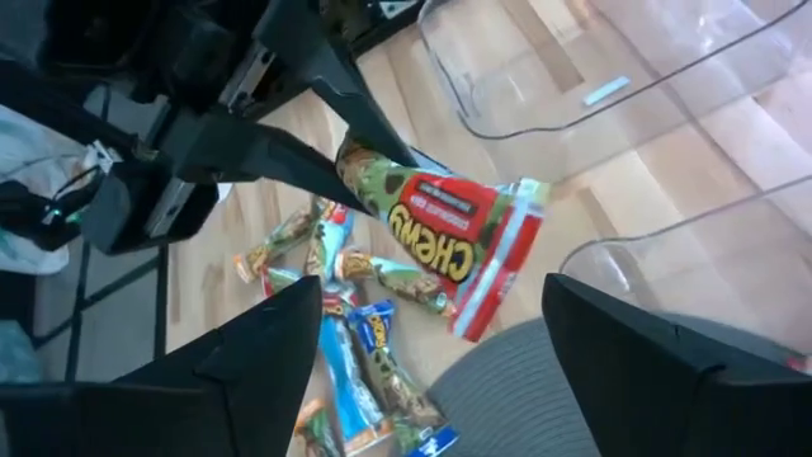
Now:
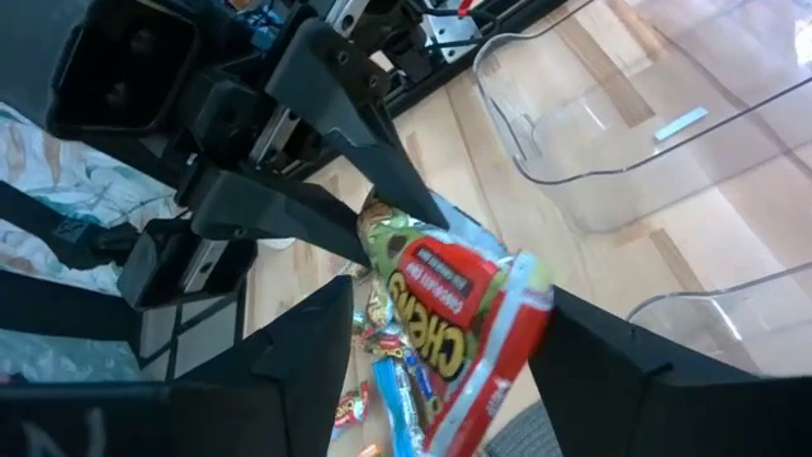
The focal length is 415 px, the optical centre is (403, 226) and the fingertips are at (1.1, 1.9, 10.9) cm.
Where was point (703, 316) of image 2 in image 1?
[620, 262]
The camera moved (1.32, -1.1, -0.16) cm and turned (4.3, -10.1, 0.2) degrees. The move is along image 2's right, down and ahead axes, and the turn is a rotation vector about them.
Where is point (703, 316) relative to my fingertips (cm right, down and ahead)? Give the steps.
In image 1: (620, 262)
Lens distortion: small, but there's too little parallax to triangulate reliably
Estimated depth ≈ 27.6 cm
Right of the camera ≈ 20.2 cm
Down from the camera ≈ 6.1 cm
Offset = (right, down, depth) − fingertips = (20.2, 6.1, 27.6) − (1.1, 1.9, 10.9) = (19.1, 4.2, 16.7) cm
Between the fingers? no
